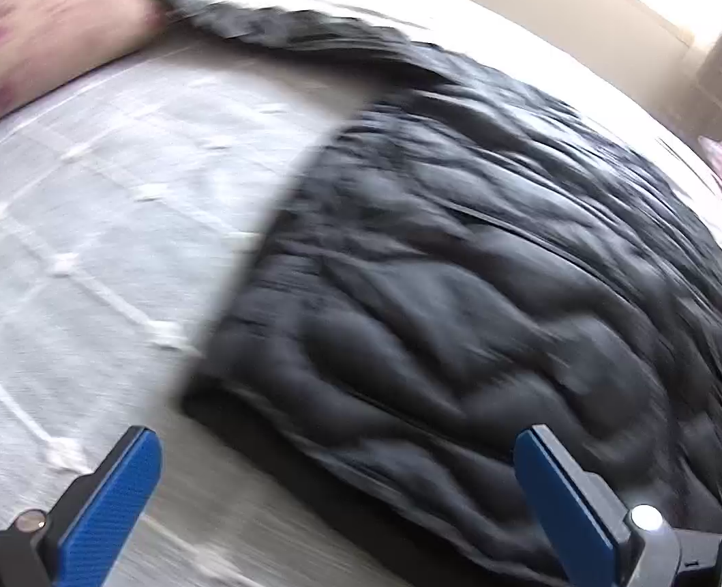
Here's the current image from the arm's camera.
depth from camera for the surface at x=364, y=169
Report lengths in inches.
10.3
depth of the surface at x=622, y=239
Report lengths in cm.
31.8
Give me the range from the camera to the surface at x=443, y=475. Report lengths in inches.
6.2
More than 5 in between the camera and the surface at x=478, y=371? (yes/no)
Yes
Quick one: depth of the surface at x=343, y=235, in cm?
21.8
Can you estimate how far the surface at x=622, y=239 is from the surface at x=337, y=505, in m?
0.322
